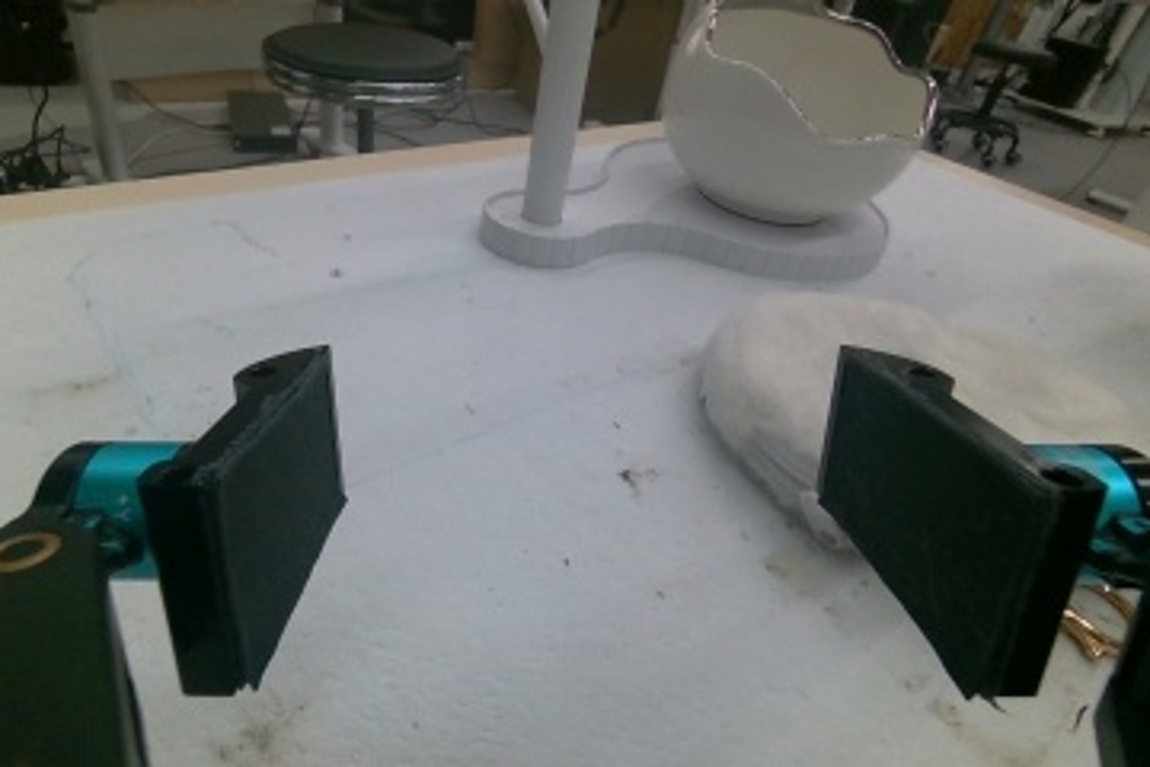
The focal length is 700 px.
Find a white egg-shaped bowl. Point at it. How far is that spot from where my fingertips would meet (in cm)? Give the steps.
Where the fingertips would meet: pixel (580, 429), depth ≈ 11.4 cm
White egg-shaped bowl: pixel (816, 148), depth ≈ 32.2 cm
Ahead = object depth - fingertip depth = 32.2 - 11.4 = 20.8 cm
Right of the fingertips ≈ 12.8 cm
Down from the fingertips ≈ -11.7 cm
Straight-line distance = √(ahead² + right² + down²) = √(20.8² + 12.8² + (-11.7)²) = 27.1 cm
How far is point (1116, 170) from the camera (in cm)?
307.4
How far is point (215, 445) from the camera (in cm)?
7.4
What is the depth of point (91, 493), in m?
0.076
